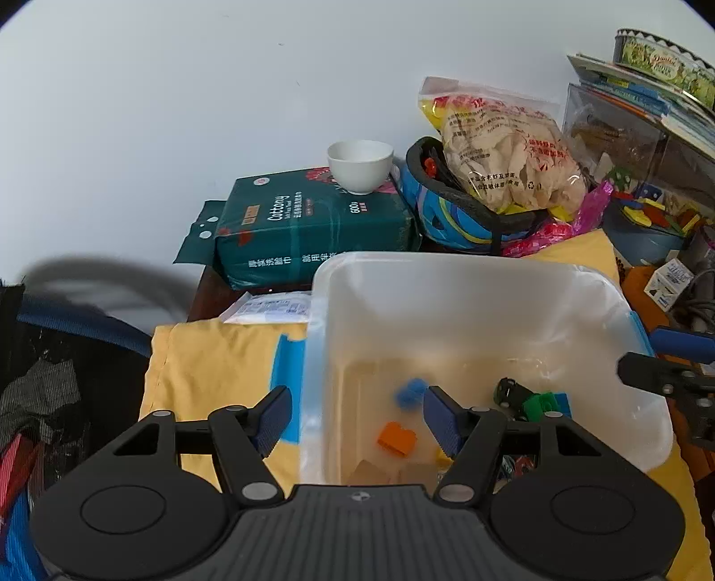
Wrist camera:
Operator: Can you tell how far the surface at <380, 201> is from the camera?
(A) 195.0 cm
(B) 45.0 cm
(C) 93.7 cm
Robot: B
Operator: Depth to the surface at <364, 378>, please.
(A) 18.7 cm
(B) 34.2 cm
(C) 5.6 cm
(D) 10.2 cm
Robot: B
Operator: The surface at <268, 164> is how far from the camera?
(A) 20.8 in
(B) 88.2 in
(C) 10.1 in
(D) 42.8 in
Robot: A
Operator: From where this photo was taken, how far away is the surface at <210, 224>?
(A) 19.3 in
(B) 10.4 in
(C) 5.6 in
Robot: A
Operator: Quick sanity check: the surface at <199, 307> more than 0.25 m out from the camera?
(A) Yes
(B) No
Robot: A
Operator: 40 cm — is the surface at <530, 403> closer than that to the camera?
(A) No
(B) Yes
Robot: B
